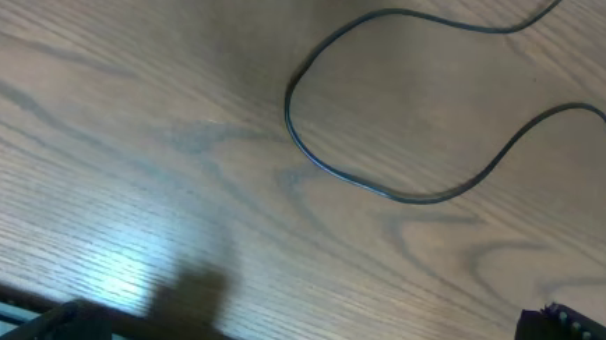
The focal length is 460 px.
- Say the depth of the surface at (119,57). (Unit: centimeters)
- approximately 39.4 cm
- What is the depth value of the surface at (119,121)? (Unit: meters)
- approximately 0.393 m
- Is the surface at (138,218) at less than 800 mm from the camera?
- yes
